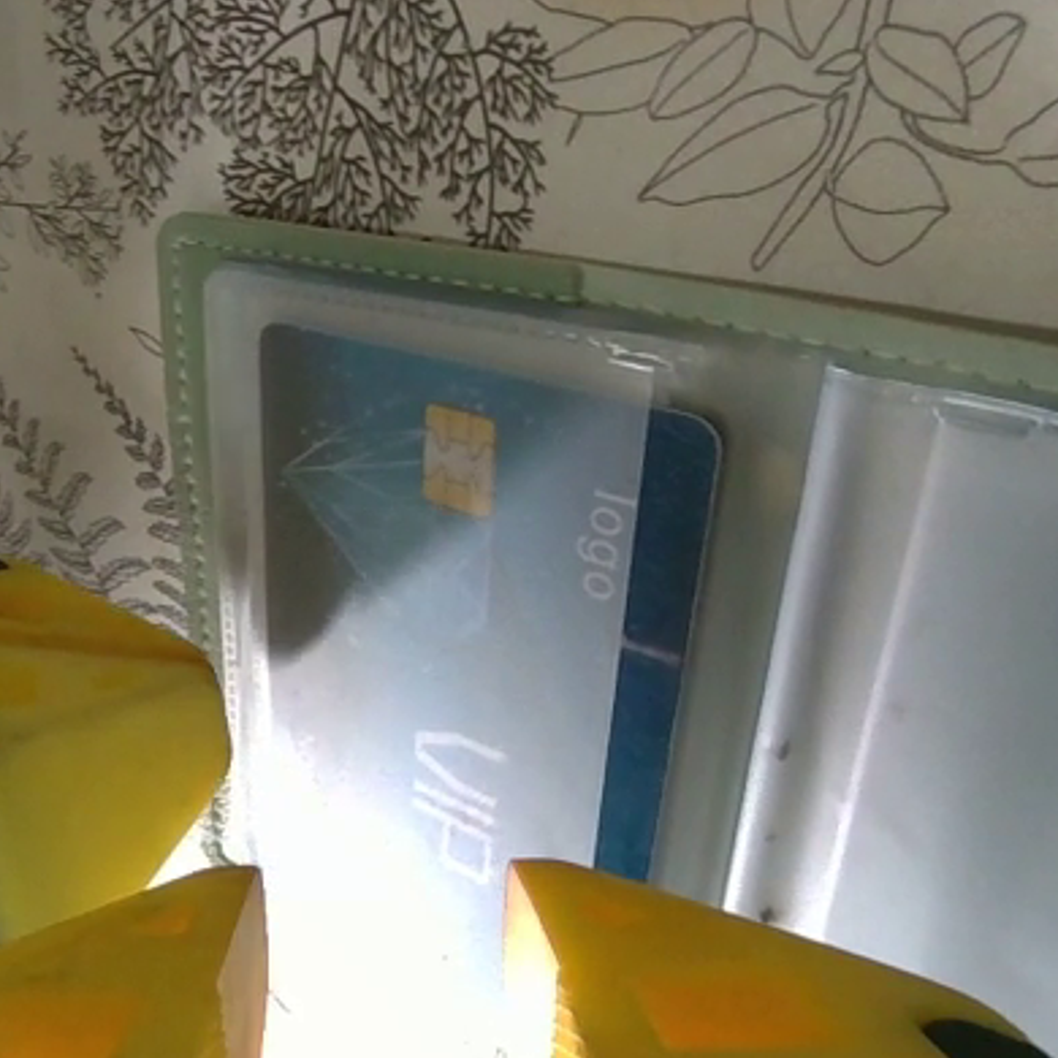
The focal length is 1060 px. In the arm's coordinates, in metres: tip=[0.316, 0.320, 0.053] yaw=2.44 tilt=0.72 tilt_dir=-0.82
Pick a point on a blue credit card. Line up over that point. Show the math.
Blue credit card: at (484, 535)
Going straight down, the gripper lands at: (567, 761)
Offset right in the picture ~ -0.012 m
Offset up in the picture ~ 0.023 m
Picture right, in the arm's axes = (cos(yaw), sin(yaw)) = (cos(2.44), sin(2.44)) = (-0.764, 0.645)
Picture up, in the arm's axes = (-sin(yaw), cos(yaw)) = (-0.645, -0.764)
Move = offset right * picture right + offset up * picture up = -0.012 * (-0.764, 0.645) + 0.023 * (-0.645, -0.764) = (-0.006, -0.025) m
New position = tip + move = (0.316, 0.320) + (-0.006, -0.025) = (0.310, 0.295) m
Length of the move = sqrt((-0.006)**2 + (-0.025)**2) = 0.026 m
Already lined up (within 0.02 m)? 0.026 >= 0.02, so no
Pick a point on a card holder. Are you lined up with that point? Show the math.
Card holder: at (953, 665)
Going straight down, the gripper lands at: (567, 761)
Offset right in the picture ~ 0.035 m
Offset up in the picture ~ 0.023 m
Picture right, in the arm's axes = (cos(yaw), sin(yaw)) = (cos(2.44), sin(2.44)) = (-0.764, 0.645)
Picture up, in the arm's axes = (-sin(yaw), cos(yaw)) = (-0.645, -0.764)
Move = offset right * picture right + offset up * picture up = 0.035 * (-0.764, 0.645) + 0.023 * (-0.645, -0.764) = (-0.042, 0.005) m
New position = tip + move = (0.316, 0.320) + (-0.042, 0.005) = (0.274, 0.325) m
Length of the move = sqrt((-0.042)**2 + 0.005**2) = 0.042 m
Lined up (within 0.02 m)? 0.042 >= 0.02, so no
